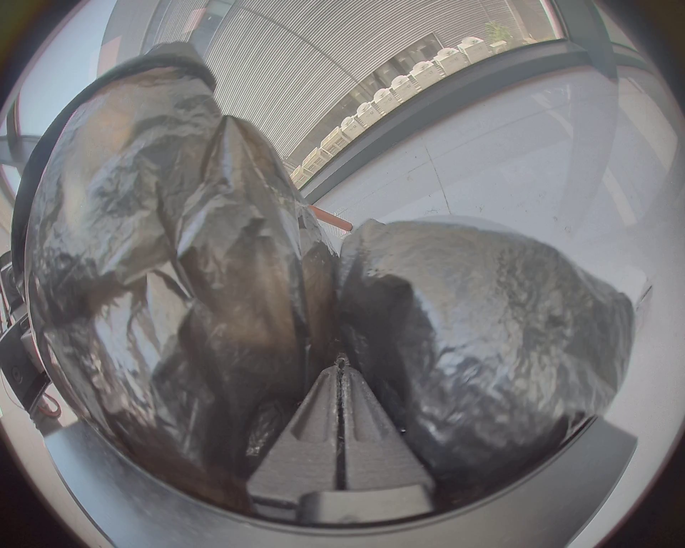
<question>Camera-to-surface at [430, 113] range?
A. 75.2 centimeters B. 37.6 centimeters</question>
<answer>B</answer>
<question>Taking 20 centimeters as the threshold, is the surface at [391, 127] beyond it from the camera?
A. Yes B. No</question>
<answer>A</answer>
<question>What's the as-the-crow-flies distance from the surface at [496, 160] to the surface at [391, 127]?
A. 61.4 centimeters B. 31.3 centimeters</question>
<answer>B</answer>
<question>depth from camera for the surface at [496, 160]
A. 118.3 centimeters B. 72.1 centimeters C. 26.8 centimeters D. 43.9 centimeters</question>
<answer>C</answer>
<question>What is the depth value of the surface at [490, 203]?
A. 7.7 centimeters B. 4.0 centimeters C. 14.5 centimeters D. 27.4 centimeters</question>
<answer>D</answer>
